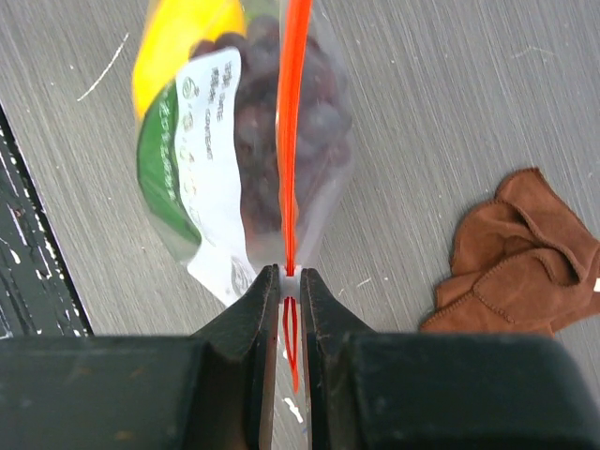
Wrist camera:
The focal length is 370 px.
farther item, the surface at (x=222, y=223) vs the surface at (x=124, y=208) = the surface at (x=124, y=208)
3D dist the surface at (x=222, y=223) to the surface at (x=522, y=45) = 428 millimeters
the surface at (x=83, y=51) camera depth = 338 millimeters
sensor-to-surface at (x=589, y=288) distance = 389 millimeters
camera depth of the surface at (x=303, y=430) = 381 millimeters
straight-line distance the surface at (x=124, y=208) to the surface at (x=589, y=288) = 485 millimeters
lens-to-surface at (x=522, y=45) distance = 412 millimeters
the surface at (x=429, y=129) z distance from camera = 396 millimeters
